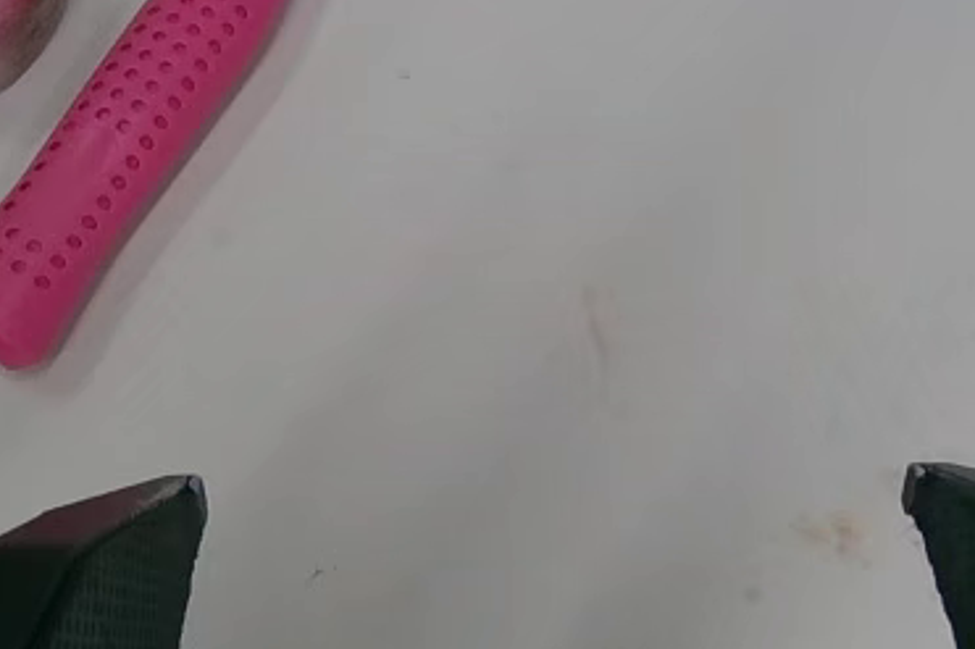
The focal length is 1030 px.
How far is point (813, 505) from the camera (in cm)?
21.2
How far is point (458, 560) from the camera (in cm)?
19.9
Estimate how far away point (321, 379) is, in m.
0.204
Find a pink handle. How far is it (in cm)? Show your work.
Pixel: (11, 290)
Edge pixels: (80, 101), (171, 172)
Size in pixels = sqrt((171 - 80)^2 + (172 - 101)^2) = 115 px
Actual size: about 2.1 cm
Distance from the camera = focal length * actual size / size in pixels = 1030 * 2.1 / 115 = 18.8 cm
